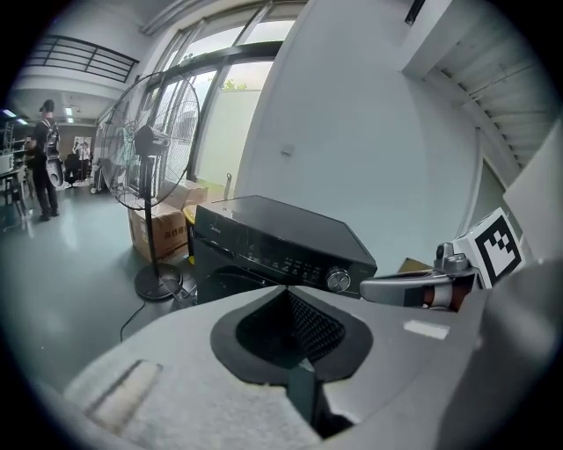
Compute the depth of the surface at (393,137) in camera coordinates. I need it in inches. 28.9 inches.
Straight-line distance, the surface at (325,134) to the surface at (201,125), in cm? 154.2 centimeters.
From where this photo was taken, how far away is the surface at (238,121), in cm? 120.2 centimeters.
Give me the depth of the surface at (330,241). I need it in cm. 39.5 centimeters.
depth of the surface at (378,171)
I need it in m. 0.831 meters.
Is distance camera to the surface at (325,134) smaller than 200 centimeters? Yes.
